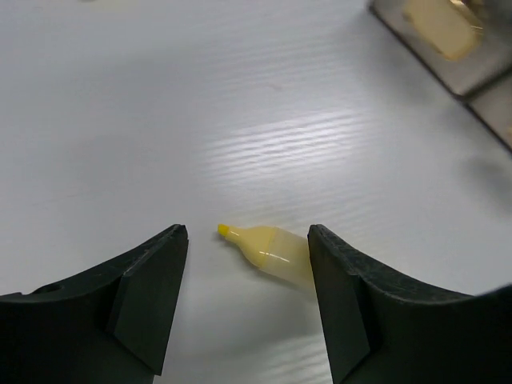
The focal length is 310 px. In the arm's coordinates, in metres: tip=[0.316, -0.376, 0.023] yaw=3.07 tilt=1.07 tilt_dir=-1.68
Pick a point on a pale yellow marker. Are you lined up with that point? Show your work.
Pale yellow marker: pixel (276, 251)
Going straight down, the gripper lands at: (245, 230)
Offset right in the image ≈ 0.014 m
Offset up in the image ≈ -0.010 m
Image right, in the arm's axes = (cos(yaw), sin(yaw)) = (cos(3.07), sin(3.07)) = (-0.997, 0.072)
Image up, in the arm's axes = (-sin(yaw), cos(yaw)) = (-0.072, -0.997)
Move = offset right × image right + offset up × image up = 0.014 × (-0.997, 0.072) + (-0.010) × (-0.072, -0.997) = (-0.013, 0.011) m
New position = tip + move = (0.316, -0.376) + (-0.013, 0.011) = (0.303, -0.365) m
Length of the move = √((-0.013)² + 0.011²) = 0.017 m
Lined up (within 0.02 m)? 0.017 < 0.02, so yes
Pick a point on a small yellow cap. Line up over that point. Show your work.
Small yellow cap: pixel (222, 228)
Going straight down, the gripper lands at: (245, 230)
Offset right in the image ≈ -0.011 m
Offset up in the image ≈ 0.000 m
Image right, in the arm's axes = (cos(yaw), sin(yaw)) = (cos(3.07), sin(3.07)) = (-0.997, 0.072)
Image up, in the arm's axes = (-sin(yaw), cos(yaw)) = (-0.072, -0.997)
Move = offset right × image right + offset up × image up = -0.011 × (-0.997, 0.072) + 0.000 × (-0.072, -0.997) = (0.011, -0.001) m
New position = tip + move = (0.316, -0.376) + (0.011, -0.001) = (0.327, -0.377) m
Length of the move = √(0.011² + (-0.001)²) = 0.011 m
Lined up already (within 0.02 m)? 0.011 < 0.02, so yes
